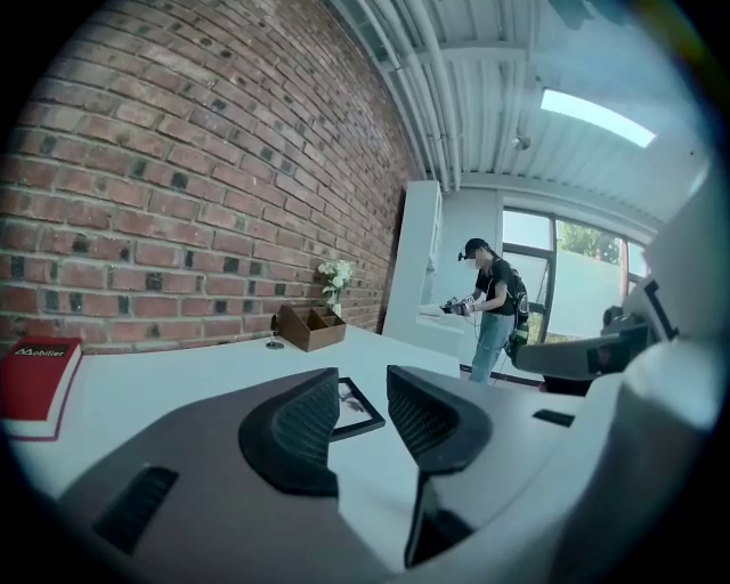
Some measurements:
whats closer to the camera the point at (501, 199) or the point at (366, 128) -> point at (366, 128)
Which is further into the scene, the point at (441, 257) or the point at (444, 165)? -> point at (441, 257)
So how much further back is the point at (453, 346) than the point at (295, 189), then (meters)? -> 0.571
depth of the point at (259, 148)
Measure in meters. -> 0.373
